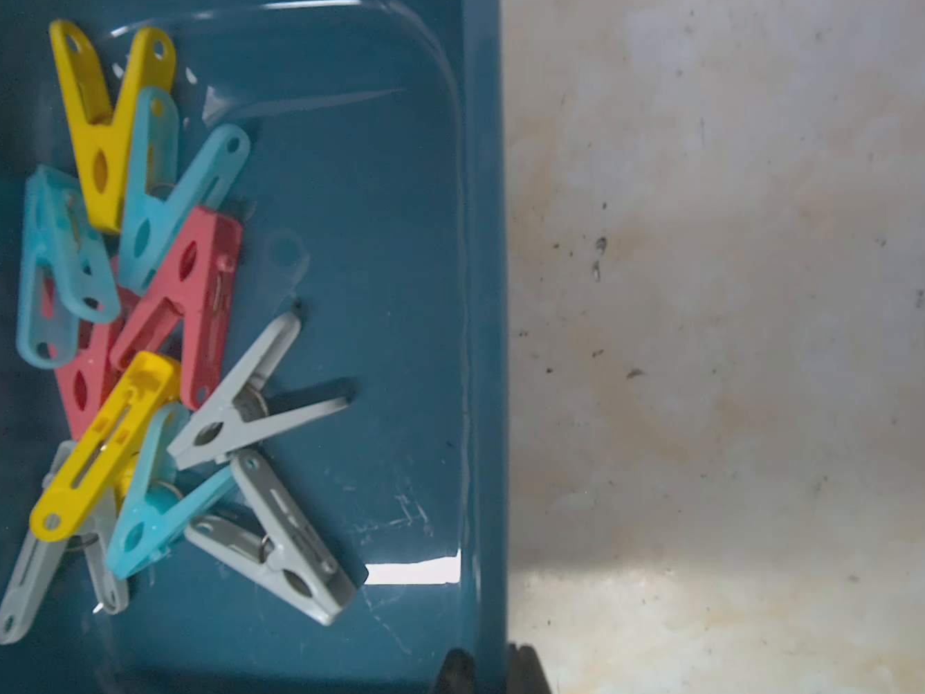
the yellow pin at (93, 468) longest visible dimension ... 2.6 in
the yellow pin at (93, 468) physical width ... 0.6 in
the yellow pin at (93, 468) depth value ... 5.6 in
